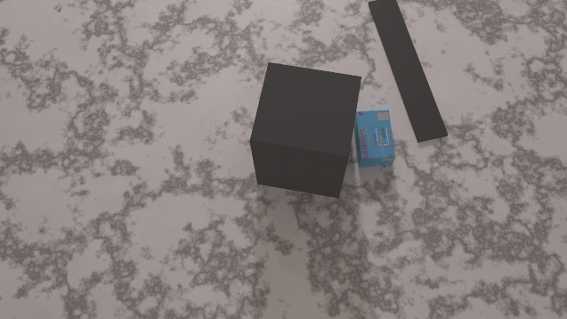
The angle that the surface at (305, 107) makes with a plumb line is 90 degrees.
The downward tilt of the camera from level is 67 degrees.
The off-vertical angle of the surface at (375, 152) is 89 degrees.
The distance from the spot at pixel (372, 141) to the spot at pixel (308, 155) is 10.3 centimetres.
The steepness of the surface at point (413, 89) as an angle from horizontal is 0 degrees.
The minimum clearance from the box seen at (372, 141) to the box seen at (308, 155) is 0.4 centimetres.
